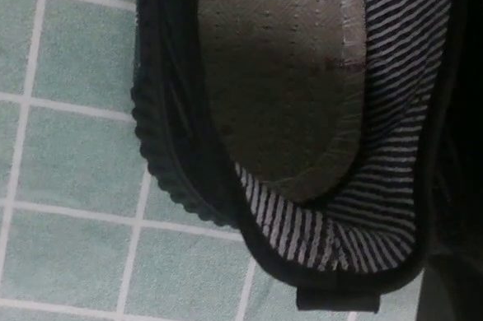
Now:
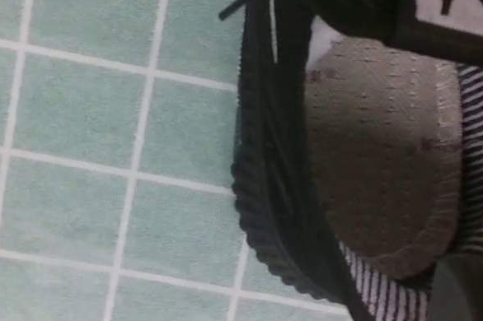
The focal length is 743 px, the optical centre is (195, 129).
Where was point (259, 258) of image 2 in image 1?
[160, 186]
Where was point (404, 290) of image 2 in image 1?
[300, 211]
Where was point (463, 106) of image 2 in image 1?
[368, 24]
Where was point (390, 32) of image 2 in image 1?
out of view
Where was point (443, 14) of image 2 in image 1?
out of view
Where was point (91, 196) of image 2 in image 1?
out of view
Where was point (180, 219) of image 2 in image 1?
[79, 147]
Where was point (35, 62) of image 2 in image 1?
out of view
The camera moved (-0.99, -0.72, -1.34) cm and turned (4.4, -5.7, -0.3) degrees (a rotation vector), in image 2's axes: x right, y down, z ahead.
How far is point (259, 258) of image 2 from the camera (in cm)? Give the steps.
Same point in image 1: (160, 186)
Lens distortion: small
Without the rotation = (160, 186) rotated by (-4.4, 5.7, 0.3) degrees = (234, 244)
Disparity in x = 234 - 259 = -25 px
Pixels from centre = 234 - 195 = 39 px
Depth = (focal length * move right - pixels from centre * move ahead) / disparity = (743 * (-0.99) - 39 * (-1.34)) / (-25) = (-735.57 - (-52.26)) / (-25) = -683.31 / (-25) = 27.3 cm
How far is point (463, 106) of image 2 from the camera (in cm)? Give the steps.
Same point in image 1: (368, 24)
Lens distortion: small
Without the rotation = (368, 24) rotated by (-4.4, 5.7, 0.3) degrees = (447, 81)
Disparity in y = 81 - 106 = -25 px
Pixels from centre = 81 - 129 = -48 px
Depth = (focal length * move down - pixels from centre * move ahead) / disparity = (743 * (-0.72) - (-48) * (-1.34)) / (-25) = (-534.96 - 64.32) / (-25) = -599.28 / (-25) = 24.0 cm
